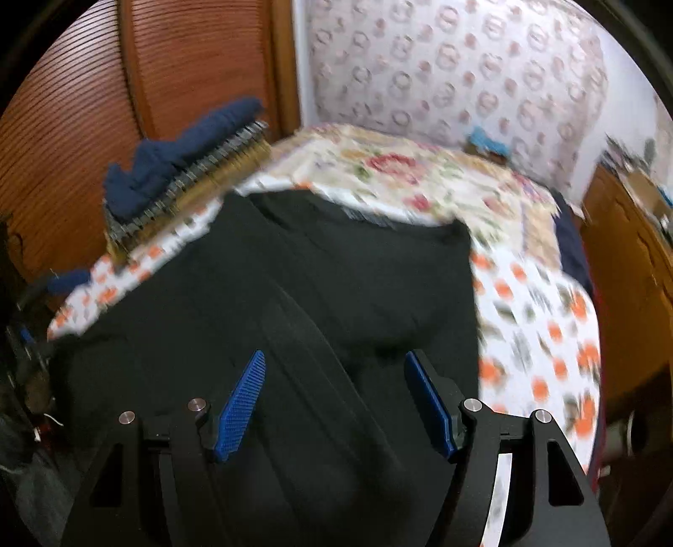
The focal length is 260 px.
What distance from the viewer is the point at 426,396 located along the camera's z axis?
8.3 centimetres

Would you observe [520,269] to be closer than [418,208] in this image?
Yes

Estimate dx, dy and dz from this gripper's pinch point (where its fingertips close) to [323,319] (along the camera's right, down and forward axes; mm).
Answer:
(-16, -8, 102)

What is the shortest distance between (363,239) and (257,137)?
225 millimetres

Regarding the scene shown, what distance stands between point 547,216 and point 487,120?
1.046m

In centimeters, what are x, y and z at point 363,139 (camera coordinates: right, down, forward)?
(11.6, -73.6, 116.5)

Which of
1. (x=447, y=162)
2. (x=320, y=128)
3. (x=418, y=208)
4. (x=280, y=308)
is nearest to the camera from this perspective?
(x=280, y=308)

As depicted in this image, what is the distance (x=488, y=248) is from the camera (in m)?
0.285

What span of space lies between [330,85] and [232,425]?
233.8cm

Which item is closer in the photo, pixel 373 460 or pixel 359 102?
pixel 373 460

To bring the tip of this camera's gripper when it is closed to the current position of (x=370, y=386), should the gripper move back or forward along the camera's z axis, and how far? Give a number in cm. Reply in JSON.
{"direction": "forward", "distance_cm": 6.5}

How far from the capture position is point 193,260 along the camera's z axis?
0.261 metres

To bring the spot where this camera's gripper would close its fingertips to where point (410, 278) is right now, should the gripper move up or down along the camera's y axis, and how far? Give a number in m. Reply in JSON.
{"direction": "up", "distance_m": 0.045}

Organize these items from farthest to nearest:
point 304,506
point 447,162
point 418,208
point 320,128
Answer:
point 320,128 → point 447,162 → point 418,208 → point 304,506

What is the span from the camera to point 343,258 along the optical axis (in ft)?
0.890

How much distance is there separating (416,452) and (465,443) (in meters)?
0.125

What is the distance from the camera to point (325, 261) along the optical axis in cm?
26.9

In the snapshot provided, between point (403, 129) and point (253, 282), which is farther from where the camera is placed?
point (403, 129)

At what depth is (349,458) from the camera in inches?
6.27

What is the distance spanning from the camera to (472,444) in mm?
55

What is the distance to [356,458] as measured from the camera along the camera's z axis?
0.158 m

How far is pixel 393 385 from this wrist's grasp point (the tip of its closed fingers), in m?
0.087

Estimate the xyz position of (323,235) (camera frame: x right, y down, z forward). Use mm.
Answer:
(-19, -57, 291)

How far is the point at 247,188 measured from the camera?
0.361 m

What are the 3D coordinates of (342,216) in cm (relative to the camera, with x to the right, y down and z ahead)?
(0.3, -8.7, 31.5)

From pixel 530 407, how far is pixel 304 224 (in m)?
0.304

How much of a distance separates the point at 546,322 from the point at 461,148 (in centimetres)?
187.0
